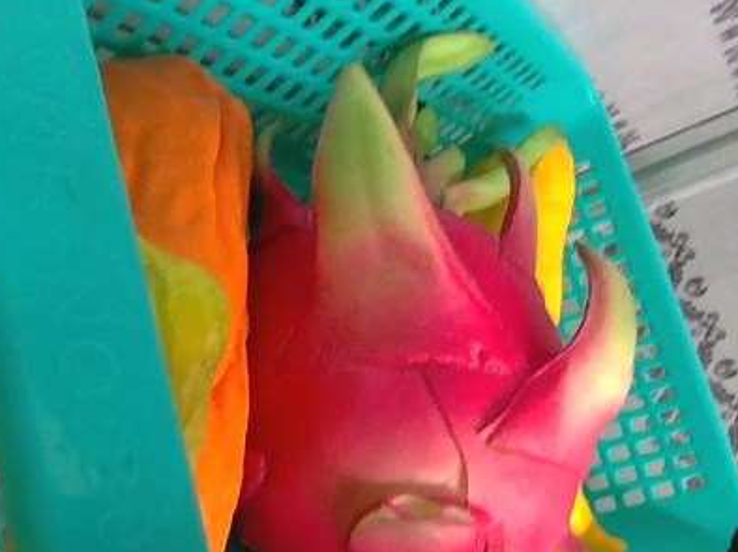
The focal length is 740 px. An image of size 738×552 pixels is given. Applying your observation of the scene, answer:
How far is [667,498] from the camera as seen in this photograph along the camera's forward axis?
0.358m

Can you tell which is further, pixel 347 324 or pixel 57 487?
pixel 347 324

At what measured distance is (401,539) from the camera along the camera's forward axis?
160mm

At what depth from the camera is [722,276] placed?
51.5cm

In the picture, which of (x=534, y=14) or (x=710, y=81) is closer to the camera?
(x=534, y=14)

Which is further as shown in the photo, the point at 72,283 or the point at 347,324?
the point at 347,324

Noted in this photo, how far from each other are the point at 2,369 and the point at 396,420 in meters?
0.097

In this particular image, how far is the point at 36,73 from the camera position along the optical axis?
94 mm

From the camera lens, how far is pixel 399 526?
0.160 meters

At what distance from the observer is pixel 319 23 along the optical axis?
236 mm

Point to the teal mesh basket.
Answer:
(29,304)

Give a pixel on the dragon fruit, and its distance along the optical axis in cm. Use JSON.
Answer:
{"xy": [422, 397], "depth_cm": 16.3}

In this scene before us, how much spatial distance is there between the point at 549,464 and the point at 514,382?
0.84 inches

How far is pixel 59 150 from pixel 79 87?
0.011 meters

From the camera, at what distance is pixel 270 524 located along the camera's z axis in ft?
0.572

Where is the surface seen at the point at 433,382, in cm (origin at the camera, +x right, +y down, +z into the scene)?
(1.4, 2.4, 16.4)

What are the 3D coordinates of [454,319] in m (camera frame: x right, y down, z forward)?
(0.019, 0.010, 0.166)

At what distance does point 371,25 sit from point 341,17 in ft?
0.040

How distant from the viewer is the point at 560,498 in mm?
174
